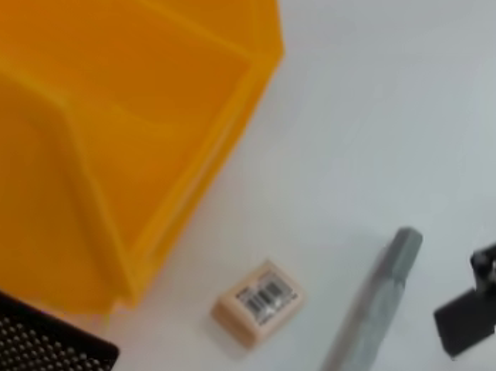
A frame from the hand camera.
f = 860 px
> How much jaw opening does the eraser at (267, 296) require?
2.4 centimeters
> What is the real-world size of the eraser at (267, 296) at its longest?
3.4 centimeters
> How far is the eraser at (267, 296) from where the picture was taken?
33.9 centimeters
